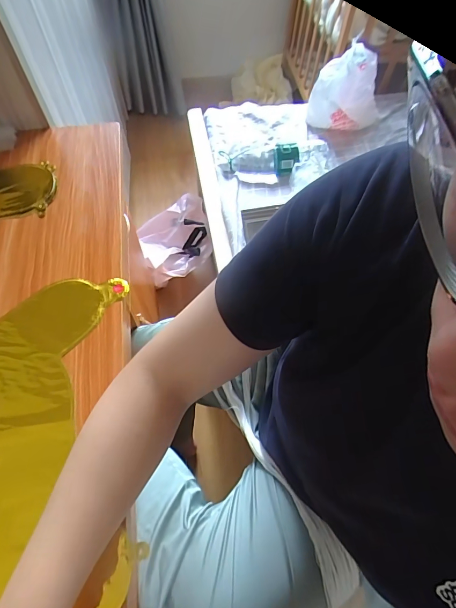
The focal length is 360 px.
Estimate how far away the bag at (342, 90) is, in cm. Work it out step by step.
Edge pixels: (354, 38), (354, 130)
Physical size ≈ 28.6 cm
Size in pixels = 130 − 38 = 92 px
Distance = focal length × physical size / size in pixels = 360 × 28.6 / 92 = 111.9 cm
